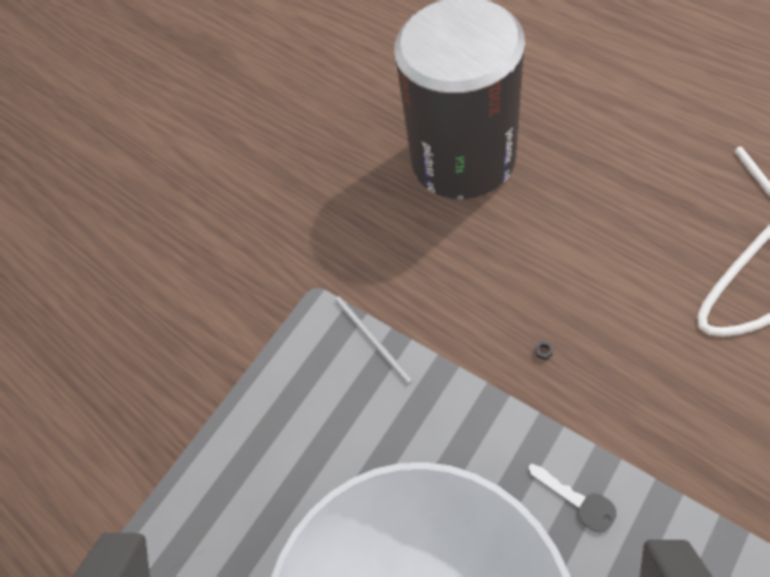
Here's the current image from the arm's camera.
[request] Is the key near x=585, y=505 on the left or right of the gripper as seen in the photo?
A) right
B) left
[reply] A)
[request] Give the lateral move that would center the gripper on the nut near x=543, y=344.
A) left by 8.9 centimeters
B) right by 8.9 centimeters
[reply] B)
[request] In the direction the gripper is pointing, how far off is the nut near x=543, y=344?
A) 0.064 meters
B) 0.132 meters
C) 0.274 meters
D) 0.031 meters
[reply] C)
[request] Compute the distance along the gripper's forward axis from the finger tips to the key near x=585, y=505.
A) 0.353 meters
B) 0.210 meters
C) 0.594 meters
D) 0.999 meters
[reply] B)
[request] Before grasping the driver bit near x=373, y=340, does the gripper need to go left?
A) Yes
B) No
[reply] A)
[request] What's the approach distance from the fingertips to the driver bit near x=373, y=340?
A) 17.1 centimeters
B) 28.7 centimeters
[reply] B)
